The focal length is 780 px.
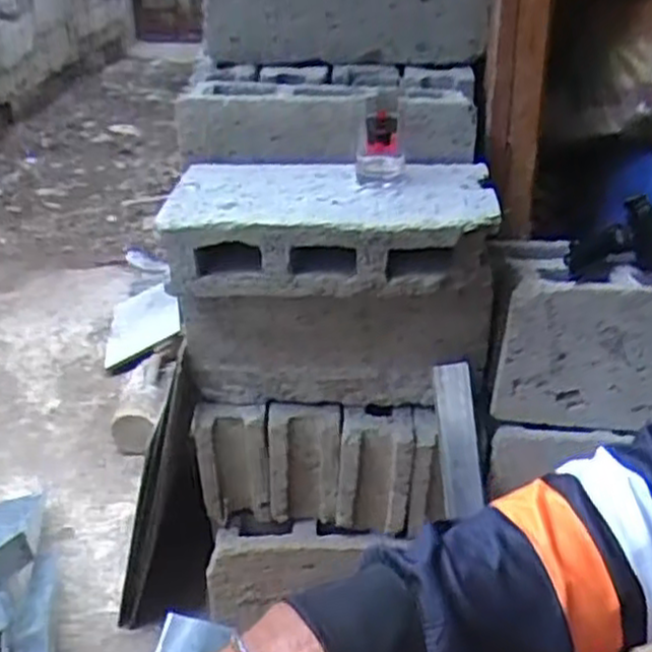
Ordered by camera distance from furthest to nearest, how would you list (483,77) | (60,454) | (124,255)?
(124,255), (60,454), (483,77)

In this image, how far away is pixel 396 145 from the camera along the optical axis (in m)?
1.017

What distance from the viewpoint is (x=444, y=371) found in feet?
3.376

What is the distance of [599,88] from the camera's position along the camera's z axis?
3.963ft

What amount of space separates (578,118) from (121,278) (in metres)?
1.627

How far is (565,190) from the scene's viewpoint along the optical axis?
1.276 meters

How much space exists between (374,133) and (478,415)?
1.302 feet

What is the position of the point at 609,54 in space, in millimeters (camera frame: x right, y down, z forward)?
(431, -412, 1189)

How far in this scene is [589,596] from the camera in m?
0.355

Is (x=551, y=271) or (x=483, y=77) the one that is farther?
(x=483, y=77)

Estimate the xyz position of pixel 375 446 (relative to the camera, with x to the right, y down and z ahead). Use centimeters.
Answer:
(6.7, 16.3, 105.4)

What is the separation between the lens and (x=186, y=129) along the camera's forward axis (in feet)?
3.396

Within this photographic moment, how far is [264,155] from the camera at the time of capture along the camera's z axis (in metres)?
1.097

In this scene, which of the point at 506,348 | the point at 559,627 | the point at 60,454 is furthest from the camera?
the point at 60,454

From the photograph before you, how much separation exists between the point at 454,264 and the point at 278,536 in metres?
0.492

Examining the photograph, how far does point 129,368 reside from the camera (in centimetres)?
196.6

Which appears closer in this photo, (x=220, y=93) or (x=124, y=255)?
(x=220, y=93)

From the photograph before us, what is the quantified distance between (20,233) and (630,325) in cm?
221.9

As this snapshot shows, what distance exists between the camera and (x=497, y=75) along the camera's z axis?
3.647 feet

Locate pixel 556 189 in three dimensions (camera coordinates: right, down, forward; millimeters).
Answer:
(374, -222, 1268)

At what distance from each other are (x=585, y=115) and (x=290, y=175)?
498 millimetres

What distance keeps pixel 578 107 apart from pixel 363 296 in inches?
19.44
